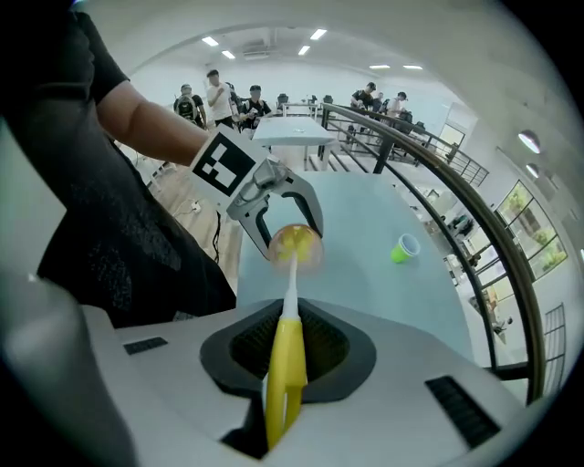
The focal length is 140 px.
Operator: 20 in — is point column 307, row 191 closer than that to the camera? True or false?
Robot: true
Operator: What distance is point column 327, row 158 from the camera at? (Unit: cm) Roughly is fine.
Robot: 137 cm
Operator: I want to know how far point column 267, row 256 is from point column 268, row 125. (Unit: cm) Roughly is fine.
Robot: 193 cm
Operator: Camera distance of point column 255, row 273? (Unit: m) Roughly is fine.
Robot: 0.40 m
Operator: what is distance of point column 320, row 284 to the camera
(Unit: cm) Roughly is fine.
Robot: 38 cm
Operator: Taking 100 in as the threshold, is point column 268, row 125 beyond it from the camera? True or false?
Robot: false
